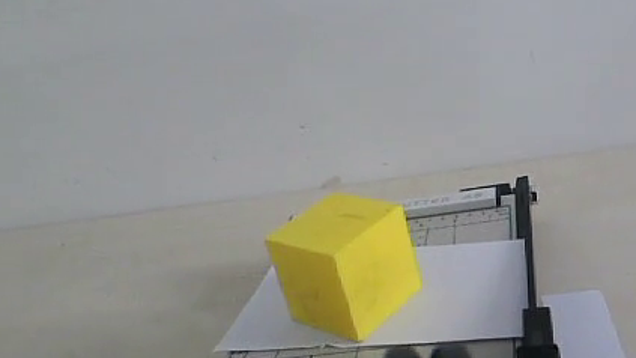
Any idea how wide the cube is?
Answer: Approximately 8.5 cm.
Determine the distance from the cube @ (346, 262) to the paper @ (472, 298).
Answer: Somewhere around 8.6 cm.
